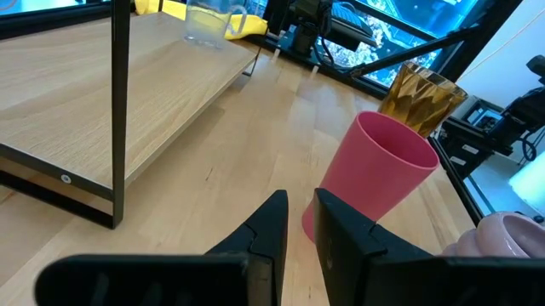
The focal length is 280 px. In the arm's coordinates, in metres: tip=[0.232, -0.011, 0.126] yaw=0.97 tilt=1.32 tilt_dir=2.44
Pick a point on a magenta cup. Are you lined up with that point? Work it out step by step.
Magenta cup: at (385, 161)
Spot straight below the gripper: below the picture
Gap right in the picture: about 0.083 m
Gap up in the picture: about 0.086 m
Picture right, in the arm's axes = (cos(yaw), sin(yaw)) = (cos(0.97), sin(0.97)) = (0.565, 0.825)
Picture up, in the arm's axes = (-sin(yaw), cos(yaw)) = (-0.825, 0.565)
Move = gap right * picture right + gap up * picture up = 0.083 * (0.565, 0.825) + 0.086 * (-0.825, 0.565) = (-0.024, 0.117) m
New position = tip + move = (0.232, -0.011) + (-0.024, 0.117) = (0.208, 0.106) m
Distance to move = sqrt((-0.024)^2 + 0.117^2) = 0.119 m
Lined up (within 0.02 m)? 0.119 >= 0.02, so no
